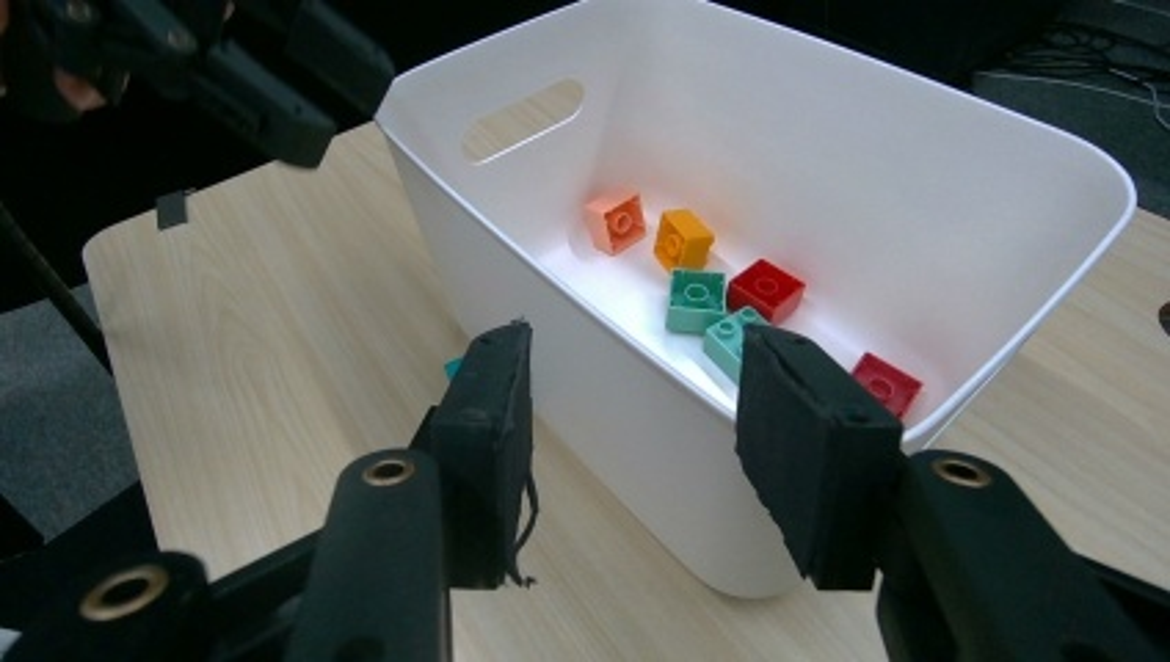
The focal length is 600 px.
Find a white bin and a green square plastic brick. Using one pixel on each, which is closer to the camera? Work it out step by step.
White bin: pixel (939, 211), depth ≈ 26.6 cm
Green square plastic brick: pixel (696, 310), depth ≈ 33.9 cm
Comparison: 26.6 < 33.9
Answer: white bin
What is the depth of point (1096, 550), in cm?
26.4
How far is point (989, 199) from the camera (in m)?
0.25
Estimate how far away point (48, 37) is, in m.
0.17
